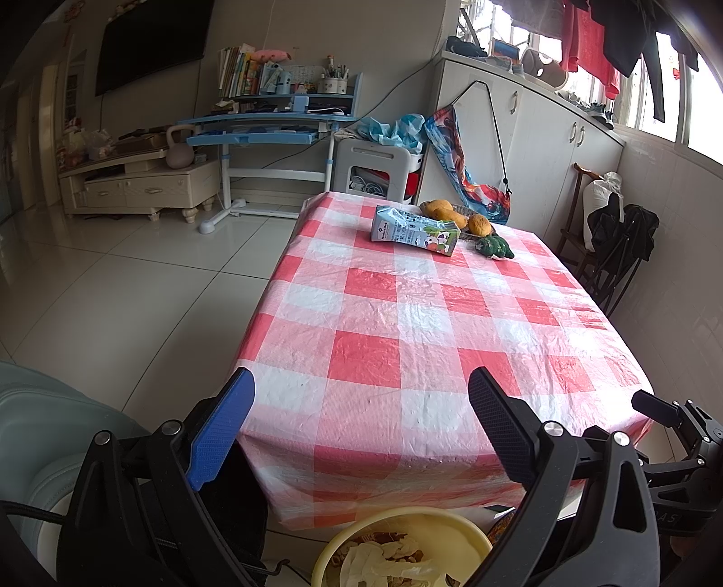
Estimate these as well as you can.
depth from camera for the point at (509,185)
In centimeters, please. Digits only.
120.6
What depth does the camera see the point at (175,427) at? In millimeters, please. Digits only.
65
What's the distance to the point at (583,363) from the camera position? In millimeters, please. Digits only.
242
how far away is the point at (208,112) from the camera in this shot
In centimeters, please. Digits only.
125.0
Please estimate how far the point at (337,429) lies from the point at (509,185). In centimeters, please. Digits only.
145.1
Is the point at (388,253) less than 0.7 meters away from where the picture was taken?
yes
